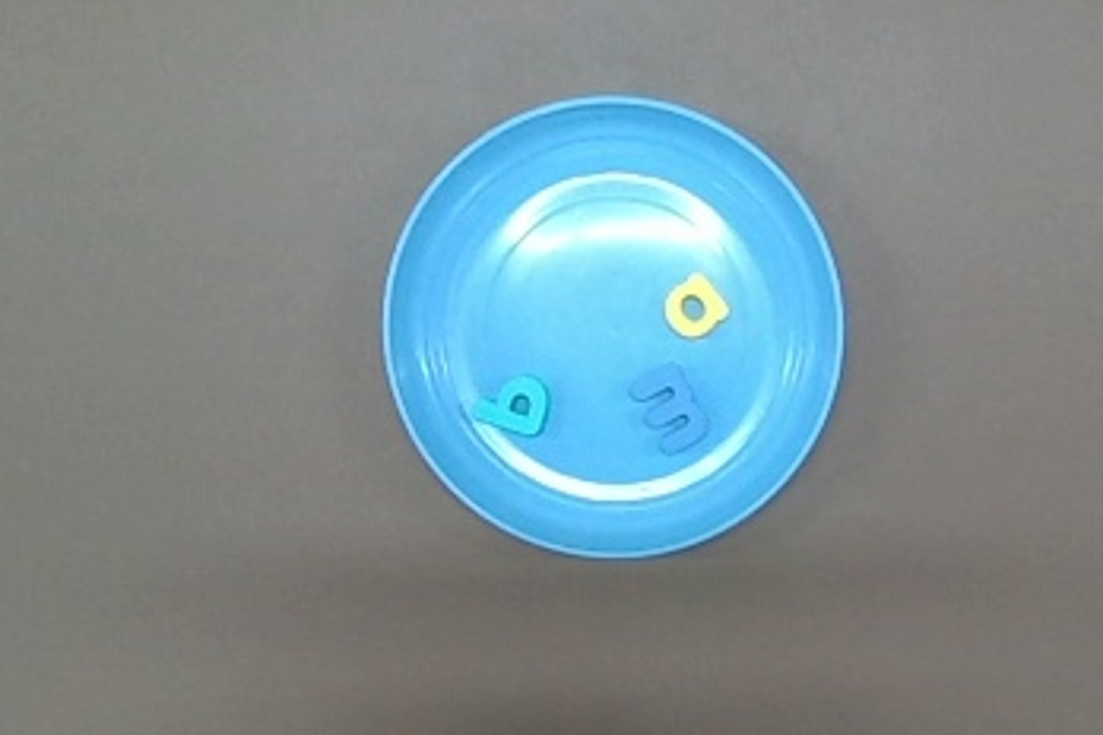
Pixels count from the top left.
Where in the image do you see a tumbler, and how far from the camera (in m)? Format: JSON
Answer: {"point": null, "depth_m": null}
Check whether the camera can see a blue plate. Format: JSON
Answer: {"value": true}
